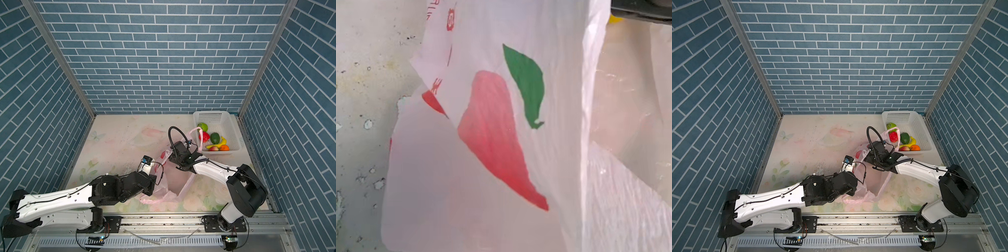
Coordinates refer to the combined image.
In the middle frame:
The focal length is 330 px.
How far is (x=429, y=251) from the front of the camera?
0.29 metres

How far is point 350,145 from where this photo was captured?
1.015 feet

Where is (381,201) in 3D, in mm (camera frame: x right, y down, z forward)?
(-91, 53, 299)

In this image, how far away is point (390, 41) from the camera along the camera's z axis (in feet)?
1.08

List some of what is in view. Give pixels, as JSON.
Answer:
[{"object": "pink bag", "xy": [507, 72]}]

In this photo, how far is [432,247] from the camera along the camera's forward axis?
29.1 cm

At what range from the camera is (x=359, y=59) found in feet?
1.06

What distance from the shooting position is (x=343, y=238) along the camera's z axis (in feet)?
0.96

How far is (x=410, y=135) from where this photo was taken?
1.011 ft

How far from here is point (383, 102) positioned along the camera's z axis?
0.32 meters
